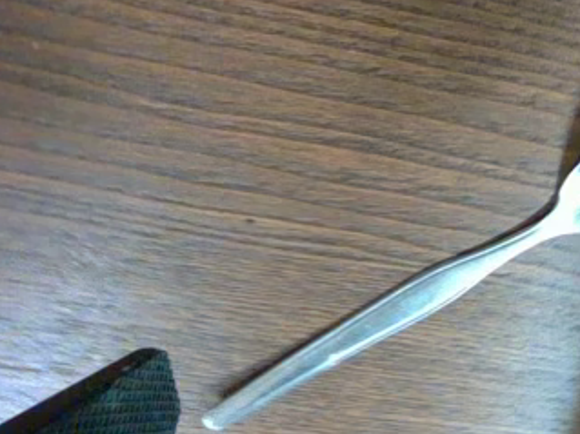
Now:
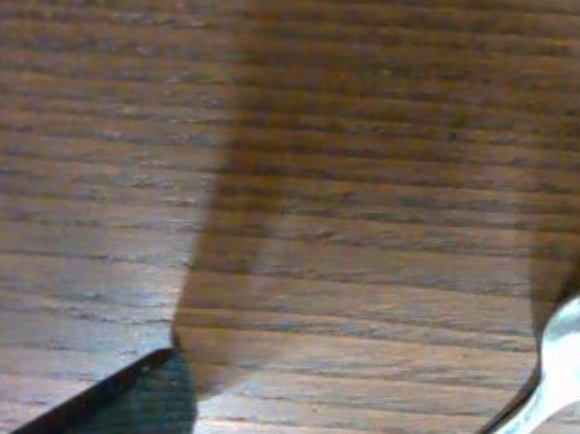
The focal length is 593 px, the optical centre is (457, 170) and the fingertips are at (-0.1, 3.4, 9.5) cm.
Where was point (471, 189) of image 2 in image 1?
[483, 47]
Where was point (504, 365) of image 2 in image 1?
[486, 189]
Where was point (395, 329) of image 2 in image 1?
[411, 152]
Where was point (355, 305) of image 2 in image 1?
[384, 129]
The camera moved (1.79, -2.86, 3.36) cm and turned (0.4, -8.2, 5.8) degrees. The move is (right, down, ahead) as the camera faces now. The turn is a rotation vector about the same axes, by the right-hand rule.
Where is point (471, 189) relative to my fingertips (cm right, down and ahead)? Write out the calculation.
Same point in image 1: (483, 47)
Lens distortion: small
Without the rotation = (483, 47) rotated by (-0.4, 8.2, -5.8) degrees = (556, 43)
Disparity in y = 43 - 189 = -146 px
Pixels from centre = 43 - 170 = -127 px
Depth = (focal length × move down - pixels from centre × move ahead) / disparity = (593 × (-2.86) - (-127) × 3.36) / (-146) = (-1695.98 - (-426.72)) / (-146) = -1269.26 / (-146) = 8.7 cm
Right of the camera = (x - centre x) × depth / focal length = (471 - 457) × 8.7 / 593 = 0.2 cm
Down from the camera = (y - centre y) × depth / focal length = (189 - 170) × 8.7 / 593 = 0.3 cm
Offset = (right, down, depth) - fingertips = (0.2, 0.3, 8.7) - (-0.1, 3.4, 9.5) = (0.3, -3.1, -0.8) cm
If I closed now, would that point be between the fingertips? no
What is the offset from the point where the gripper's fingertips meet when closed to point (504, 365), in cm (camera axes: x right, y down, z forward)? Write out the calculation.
Same point in image 1: (486, 189)
Lens distortion: small
Without the rotation = (486, 189) rotated by (-0.4, 8.2, -5.8) degrees = (574, 186)
Disparity in y = 186 - 365 = -179 px
Pixels from centre = 186 - 170 = 16 px
Depth = (focal length × move down - pixels from centre × move ahead) / disparity = (593 × (-2.86) - 16 × 3.36) / (-179) = (-1695.98 - 53.76) / (-179) = -1749.74 / (-179) = 9.8 cm
Right of the camera = (x - centre x) × depth / focal length = (504 - 457) × 9.8 / 593 = 0.8 cm
Down from the camera = (y - centre y) × depth / focal length = (365 - 170) × 9.8 / 593 = 3.2 cm
Offset = (right, down, depth) - fingertips = (0.8, 3.2, 9.8) - (-0.1, 3.4, 9.5) = (0.9, -0.2, 0.3) cm
If I closed now, would that point be between the fingertips? yes
